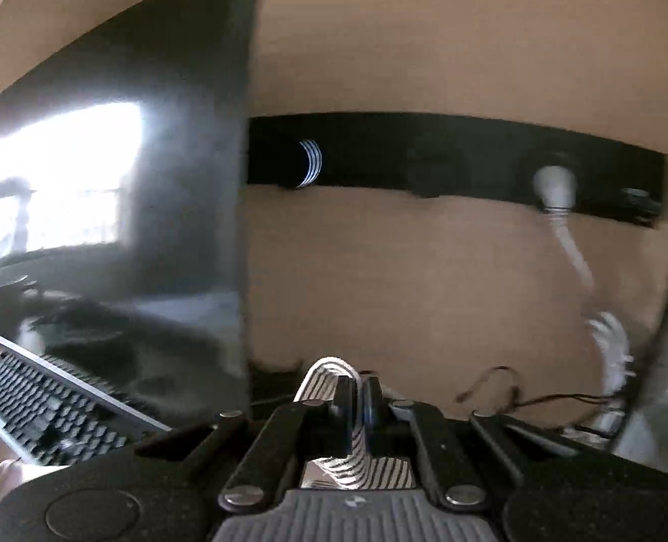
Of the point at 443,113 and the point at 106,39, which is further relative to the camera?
the point at 443,113

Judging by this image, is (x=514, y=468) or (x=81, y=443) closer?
(x=514, y=468)

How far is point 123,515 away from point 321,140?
15.21 inches

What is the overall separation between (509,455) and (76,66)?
1.401ft

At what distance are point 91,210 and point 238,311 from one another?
17.9 centimetres

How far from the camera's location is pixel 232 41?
200mm

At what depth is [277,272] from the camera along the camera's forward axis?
18.10 inches

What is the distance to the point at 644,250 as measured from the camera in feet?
0.977

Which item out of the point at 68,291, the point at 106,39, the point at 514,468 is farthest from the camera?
the point at 68,291

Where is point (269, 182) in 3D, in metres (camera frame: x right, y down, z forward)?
(-0.076, -0.103, 0.426)

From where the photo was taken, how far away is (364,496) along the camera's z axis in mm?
52

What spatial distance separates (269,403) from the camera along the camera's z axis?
451 mm

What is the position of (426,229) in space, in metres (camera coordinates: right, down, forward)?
(0.095, -0.043, 0.377)

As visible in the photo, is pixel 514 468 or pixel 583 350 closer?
pixel 514 468

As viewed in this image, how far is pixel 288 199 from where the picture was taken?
428 millimetres

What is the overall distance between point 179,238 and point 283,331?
0.847 feet

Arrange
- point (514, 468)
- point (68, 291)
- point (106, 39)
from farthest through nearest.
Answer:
point (68, 291) → point (106, 39) → point (514, 468)

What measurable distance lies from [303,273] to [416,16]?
31.7 cm

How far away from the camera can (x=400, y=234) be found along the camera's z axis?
389 mm

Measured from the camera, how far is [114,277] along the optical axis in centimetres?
28.5

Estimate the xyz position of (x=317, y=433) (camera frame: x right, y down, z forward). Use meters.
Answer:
(-0.004, 0.041, 0.089)

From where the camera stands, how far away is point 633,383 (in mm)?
310

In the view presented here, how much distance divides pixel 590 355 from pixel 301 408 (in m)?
0.396
